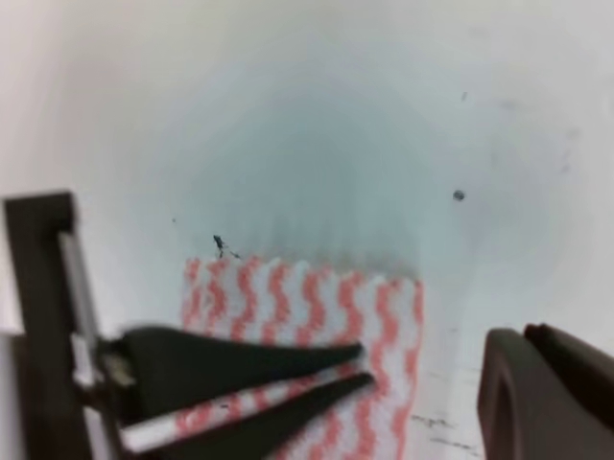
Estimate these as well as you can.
pixel [596, 129]/pixel [299, 272] farther from lens: pixel [299, 272]
pixel [488, 128] camera range (mm): 226
pixel [464, 269] camera depth (mm): 230
pixel [442, 343] ↔ pixel [464, 269] distance (mm): 30
pixel [458, 106] camera range (mm): 230
pixel [442, 343] distance to camera (mm): 228
distance camera to pixel [175, 128] (mm): 272
